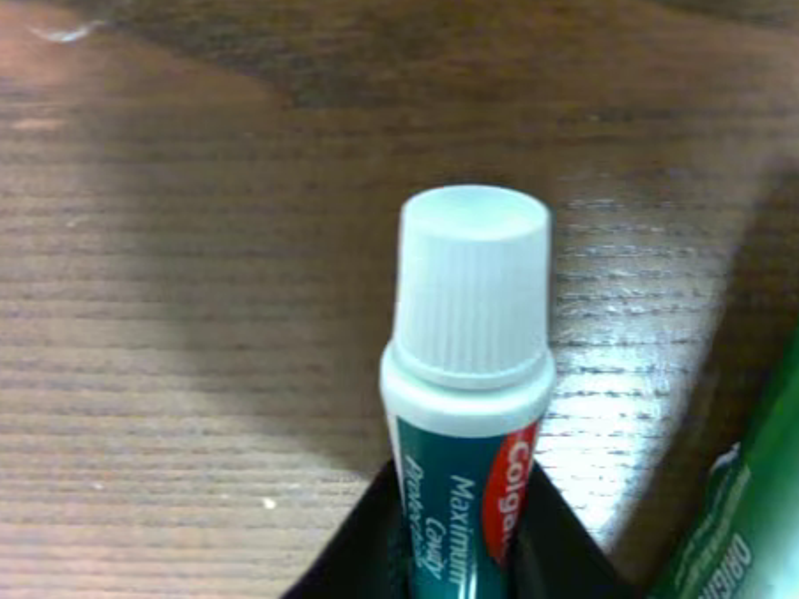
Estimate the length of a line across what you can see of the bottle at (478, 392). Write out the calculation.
Actual size ≈ 2.0 cm
Endpoints: (380, 392), (552, 392)
Apparent size = 552 - 380 = 172 px
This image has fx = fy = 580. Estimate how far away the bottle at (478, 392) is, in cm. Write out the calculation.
Distance = focal length * actual size / apparent size = 580 * 2.0 / 172 = 6.7 cm
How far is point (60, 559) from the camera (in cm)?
11.0
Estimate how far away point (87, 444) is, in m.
0.097
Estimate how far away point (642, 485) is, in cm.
9.7
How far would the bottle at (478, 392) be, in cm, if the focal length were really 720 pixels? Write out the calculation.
Distance = focal length * actual size / apparent size = 720 * 2.0 / 172 = 8.4 cm
